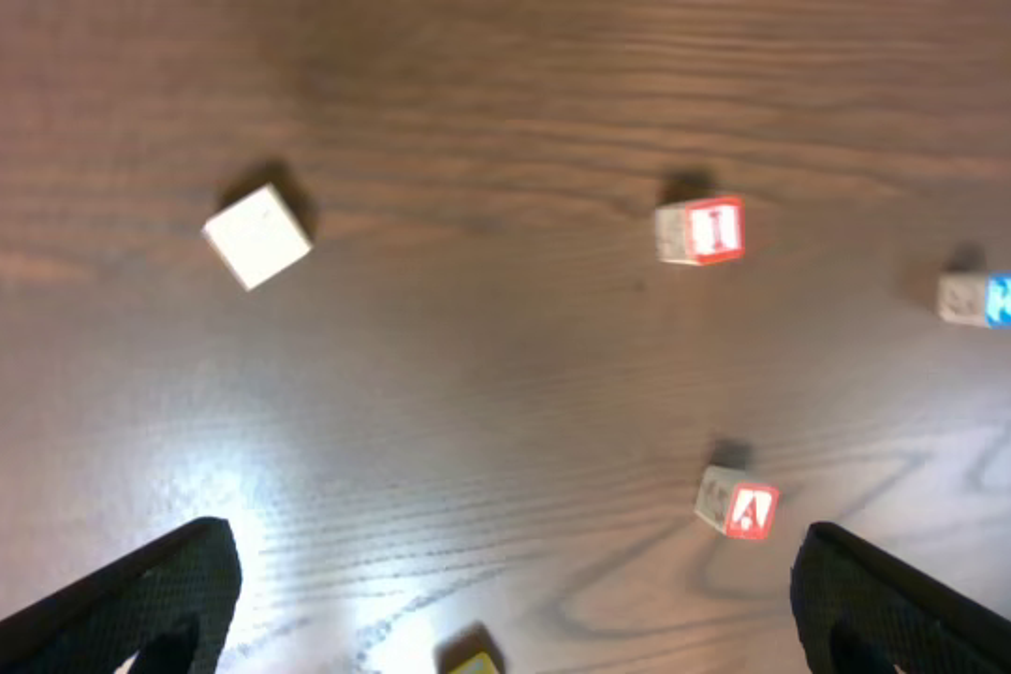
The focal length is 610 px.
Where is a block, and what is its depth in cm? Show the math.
Position in the image: (253, 233)
Endpoints: (223, 259), (290, 214)
Span in pixels = √((290 − 223)² + (259 − 214)²) = 81 px
True span ≈ 3.2 cm
Depth = focal length × true span / span in pixels = 610 × 3.2 / 81 = 24.1 cm
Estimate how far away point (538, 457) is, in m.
0.330
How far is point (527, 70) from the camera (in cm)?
29.3
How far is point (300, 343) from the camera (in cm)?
28.3
